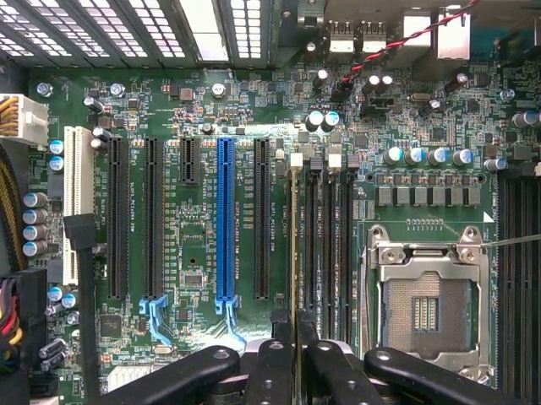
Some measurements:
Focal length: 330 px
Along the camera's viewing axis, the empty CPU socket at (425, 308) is 19.2 centimeters out.
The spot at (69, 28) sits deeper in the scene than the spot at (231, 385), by 6.1 centimeters.
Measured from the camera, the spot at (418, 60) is 18.3 centimeters away.
